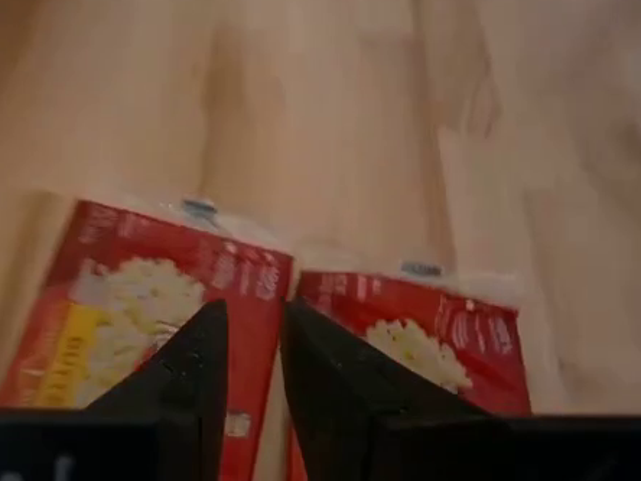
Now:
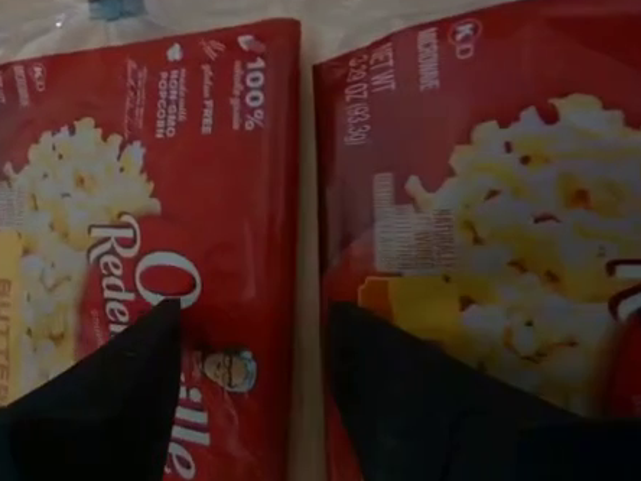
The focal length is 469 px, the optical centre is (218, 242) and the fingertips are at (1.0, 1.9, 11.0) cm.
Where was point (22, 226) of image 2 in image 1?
[104, 306]
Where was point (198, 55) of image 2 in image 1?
[243, 254]
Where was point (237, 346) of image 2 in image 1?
[240, 411]
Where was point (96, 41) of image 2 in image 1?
[184, 222]
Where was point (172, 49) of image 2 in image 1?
[229, 245]
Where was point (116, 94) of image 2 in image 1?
[191, 254]
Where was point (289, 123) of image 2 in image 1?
[281, 303]
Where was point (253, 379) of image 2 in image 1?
[246, 429]
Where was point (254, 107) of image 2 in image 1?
[270, 290]
